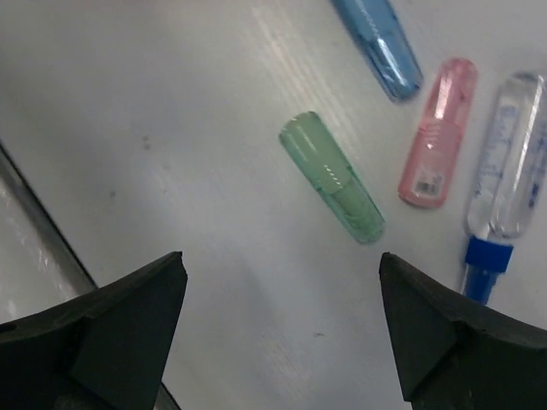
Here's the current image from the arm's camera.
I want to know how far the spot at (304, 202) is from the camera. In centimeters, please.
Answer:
23.6 centimeters.
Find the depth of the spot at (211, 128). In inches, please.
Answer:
9.5 inches.
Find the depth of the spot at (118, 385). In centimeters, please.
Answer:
9.6 centimeters.
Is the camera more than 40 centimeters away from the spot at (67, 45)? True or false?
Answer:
False.
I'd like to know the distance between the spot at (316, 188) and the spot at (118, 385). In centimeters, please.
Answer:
15.6 centimeters.
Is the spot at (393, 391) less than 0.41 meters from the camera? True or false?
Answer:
True.
